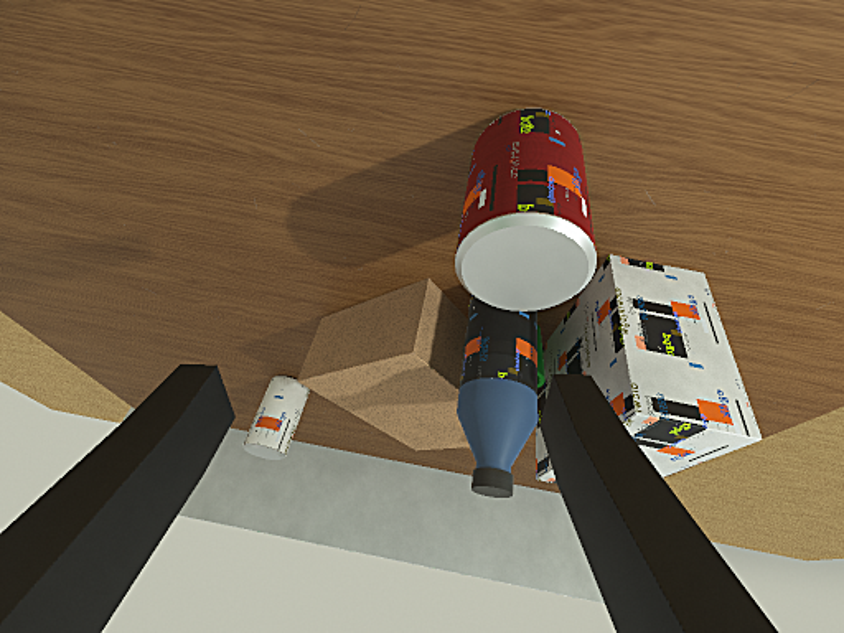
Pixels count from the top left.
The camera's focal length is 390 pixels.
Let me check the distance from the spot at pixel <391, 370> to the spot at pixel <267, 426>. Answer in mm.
~322 millimetres

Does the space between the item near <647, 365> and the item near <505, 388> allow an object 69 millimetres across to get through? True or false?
False

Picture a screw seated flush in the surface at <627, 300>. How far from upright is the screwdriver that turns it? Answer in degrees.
~90 deg

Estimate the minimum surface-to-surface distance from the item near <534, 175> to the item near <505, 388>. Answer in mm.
~79 millimetres

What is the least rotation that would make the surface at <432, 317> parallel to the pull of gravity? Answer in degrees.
~0 deg

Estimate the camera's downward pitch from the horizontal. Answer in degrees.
~35 deg

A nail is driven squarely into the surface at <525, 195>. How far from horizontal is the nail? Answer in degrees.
~0 deg

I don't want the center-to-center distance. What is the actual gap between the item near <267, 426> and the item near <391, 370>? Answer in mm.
~177 millimetres

